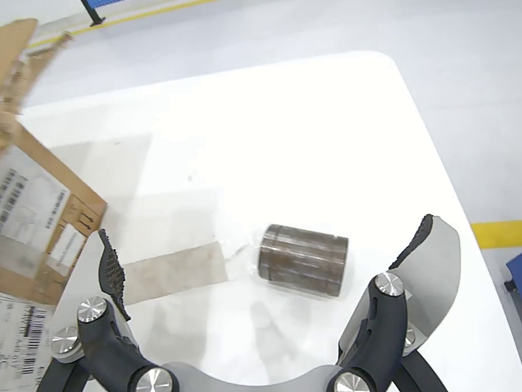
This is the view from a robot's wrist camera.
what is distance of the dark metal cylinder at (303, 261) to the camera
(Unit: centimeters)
Depth: 22.3 cm.
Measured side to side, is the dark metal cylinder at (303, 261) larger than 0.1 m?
No.
